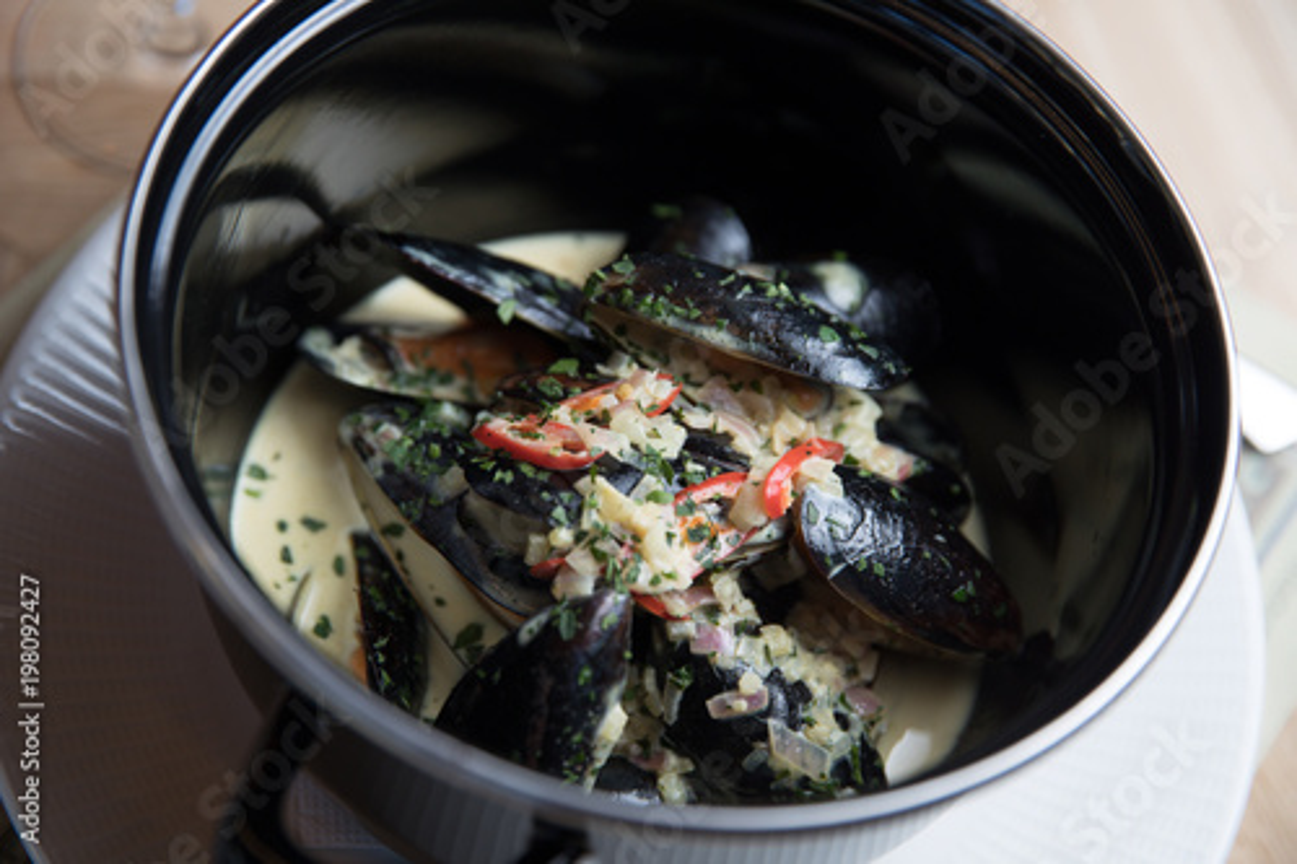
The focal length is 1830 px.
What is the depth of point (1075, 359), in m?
0.358
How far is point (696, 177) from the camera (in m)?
0.403
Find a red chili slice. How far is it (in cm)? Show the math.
Position in the image: (535, 442)
Edges: (475, 429), (597, 457)
Span in pixels = sqrt((597 - 475)**2 + (457 - 429)**2) = 125 px
True span ~ 2.3 cm
Distance = focal length * true span / span in pixels = 1830 * 2.3 / 125 = 33.7 cm
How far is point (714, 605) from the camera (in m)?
0.333
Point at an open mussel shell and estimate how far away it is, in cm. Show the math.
Position in the image: (732, 320)
Edges: (587, 284), (906, 369)
Span in pixels = sqrt((906 - 587)**2 + (369 - 284)**2) = 330 px
True span ~ 6.2 cm
Distance = focal length * true span / span in pixels = 1830 * 6.2 / 330 = 34.4 cm
